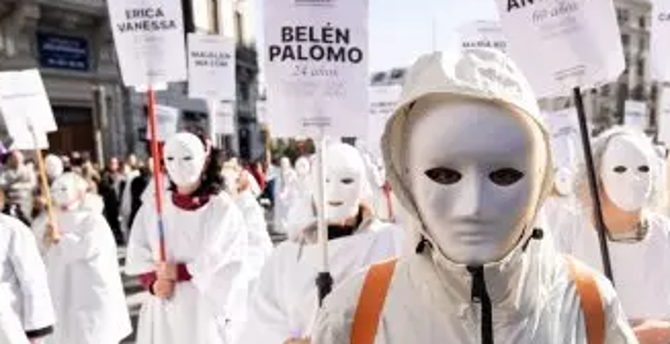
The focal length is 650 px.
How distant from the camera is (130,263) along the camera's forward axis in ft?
14.7

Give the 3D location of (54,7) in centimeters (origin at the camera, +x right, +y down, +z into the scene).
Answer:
(-773, -462, 2085)

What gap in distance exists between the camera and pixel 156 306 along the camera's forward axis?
13.8 feet

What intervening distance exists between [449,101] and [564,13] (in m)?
1.58

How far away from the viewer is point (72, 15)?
21.5 metres

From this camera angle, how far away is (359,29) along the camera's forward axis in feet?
10.0

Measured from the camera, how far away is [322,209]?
8.75 ft

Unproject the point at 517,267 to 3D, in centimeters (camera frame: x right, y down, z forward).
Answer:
(35, 18, 118)

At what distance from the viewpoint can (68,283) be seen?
6.25 m

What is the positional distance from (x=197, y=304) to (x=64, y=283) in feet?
8.54

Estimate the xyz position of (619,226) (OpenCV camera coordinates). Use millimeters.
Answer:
(1215, 228, 2581)

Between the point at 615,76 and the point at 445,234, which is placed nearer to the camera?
the point at 445,234

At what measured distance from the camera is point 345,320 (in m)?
1.29

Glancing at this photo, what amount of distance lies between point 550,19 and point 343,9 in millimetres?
966

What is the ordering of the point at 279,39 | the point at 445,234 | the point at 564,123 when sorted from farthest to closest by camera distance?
the point at 564,123, the point at 279,39, the point at 445,234

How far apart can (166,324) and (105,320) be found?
88.2 inches

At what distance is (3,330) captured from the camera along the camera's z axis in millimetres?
2395

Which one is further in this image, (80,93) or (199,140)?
(80,93)

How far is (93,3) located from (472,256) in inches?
878

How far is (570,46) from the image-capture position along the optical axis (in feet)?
8.29

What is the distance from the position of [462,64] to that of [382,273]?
46 cm

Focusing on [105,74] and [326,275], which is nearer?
[326,275]

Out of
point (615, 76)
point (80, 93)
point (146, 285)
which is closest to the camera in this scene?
point (615, 76)
